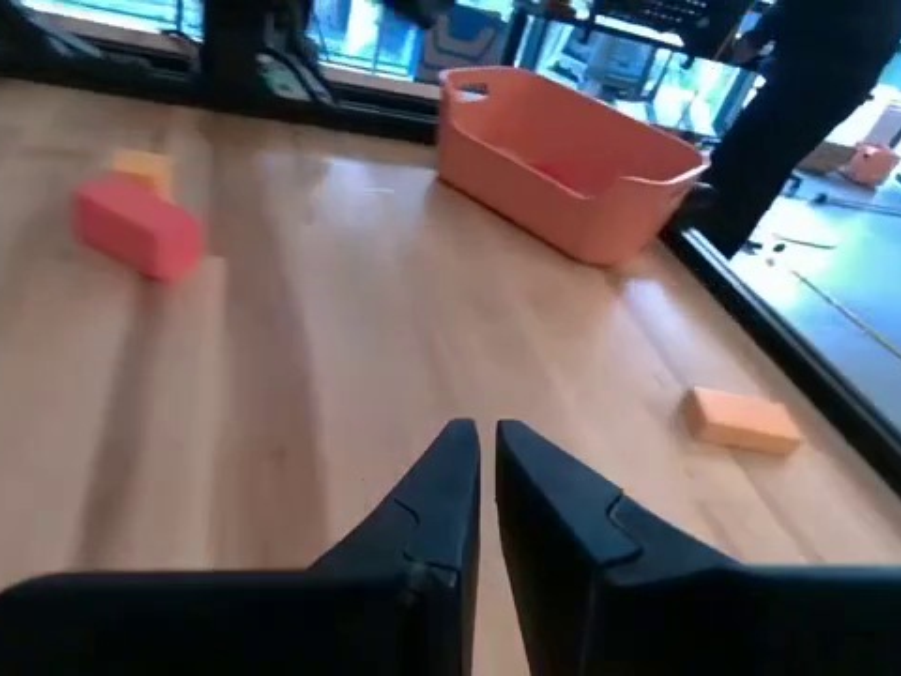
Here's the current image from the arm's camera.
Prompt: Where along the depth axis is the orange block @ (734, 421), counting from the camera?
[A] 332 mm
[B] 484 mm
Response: [A]

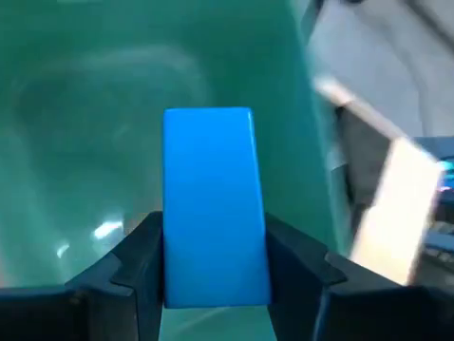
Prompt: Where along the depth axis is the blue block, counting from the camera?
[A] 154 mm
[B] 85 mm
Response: [B]

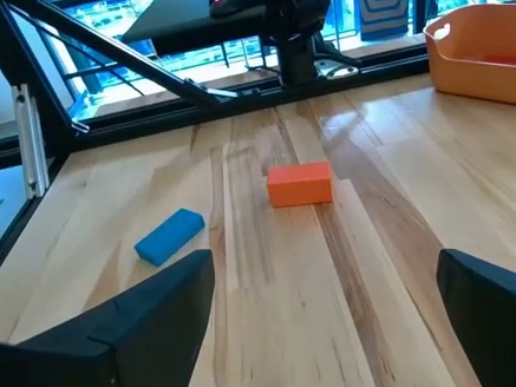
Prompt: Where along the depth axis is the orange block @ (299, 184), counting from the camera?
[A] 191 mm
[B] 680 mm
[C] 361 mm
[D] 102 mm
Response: [C]

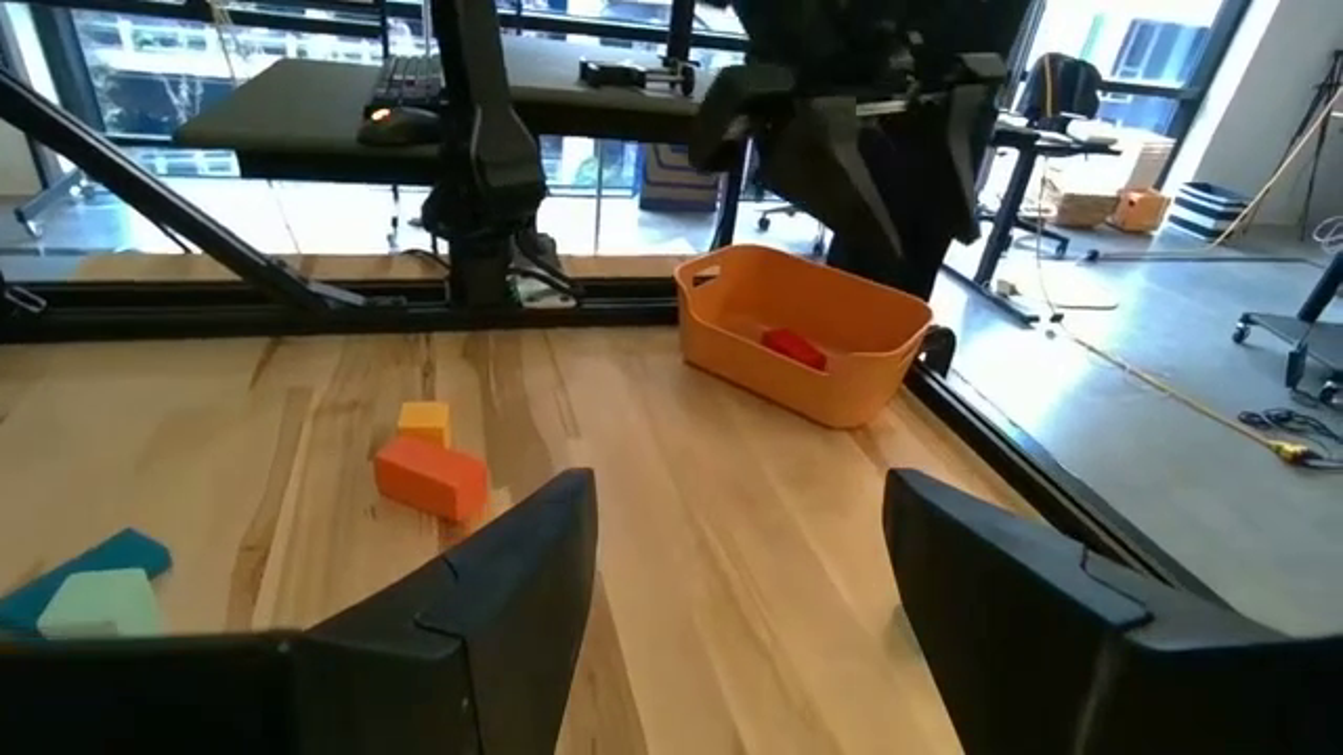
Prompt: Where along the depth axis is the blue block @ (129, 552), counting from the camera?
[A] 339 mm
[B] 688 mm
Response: [A]

